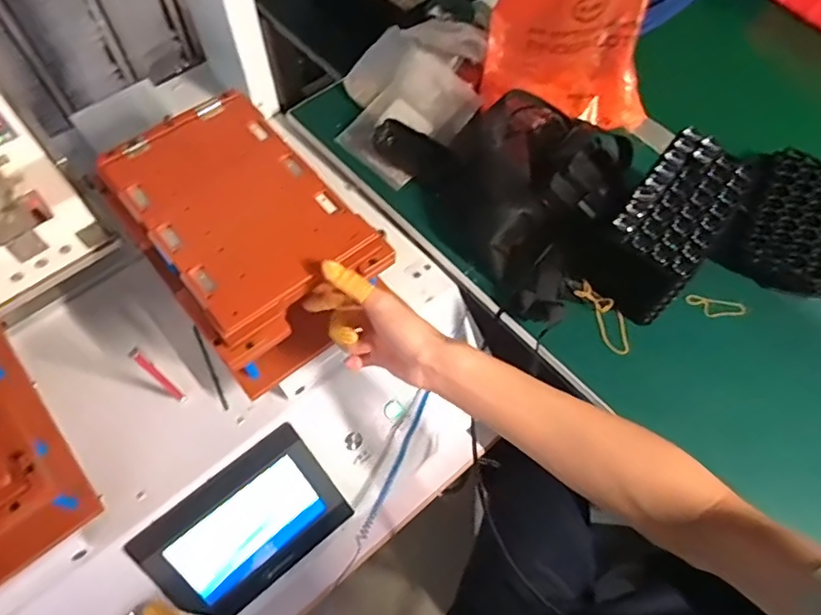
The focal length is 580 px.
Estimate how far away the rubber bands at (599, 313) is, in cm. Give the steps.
Edge pixels: (583, 280), (627, 354)
Physical size ≈ 10.2 cm
Size in the image = √((627 − 583)² + (354 − 280)²) = 86 px
Distance from the camera = focal length × physical size / size in the image = 580 × 10.2 / 86 = 68.8 cm
